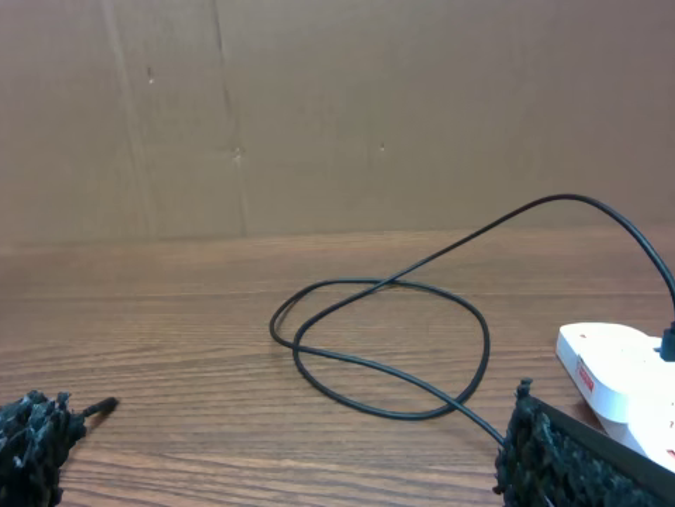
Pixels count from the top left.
Does the camera see the cardboard wall near (265, 114) from a shorter distance than the socket near (632, 369)?
(1) No (2) Yes
Answer: 1
Please tell me the depth of the surface at (522, 372) as seen from the camera.
(1) 753 millimetres (2) 377 millimetres
Answer: 2
Estimate the camera's range to the surface at (277, 223).
(1) 256 millimetres (2) 644 millimetres (3) 1022 millimetres (4) 406 millimetres
Answer: 2
Along the viewing direction, how far away is the surface at (214, 290)?
(1) 725 millimetres (2) 515 millimetres (3) 1019 millimetres
Answer: 2
Is the surface at (311, 59) out past 300 millimetres from the camera?
(1) Yes (2) No
Answer: 1
I want to know how far the cardboard wall near (265, 114) is from the socket near (632, 369).
(1) 469 millimetres (2) 855 millimetres
Answer: 1
How far from the camera would you say the surface at (414, 306) is?
(1) 1522 millimetres (2) 260 millimetres (3) 468 millimetres (4) 844 millimetres
Answer: 3
does the surface at (540, 447) sit closer to the lens than the surface at (542, 33) does
(1) No (2) Yes
Answer: 2
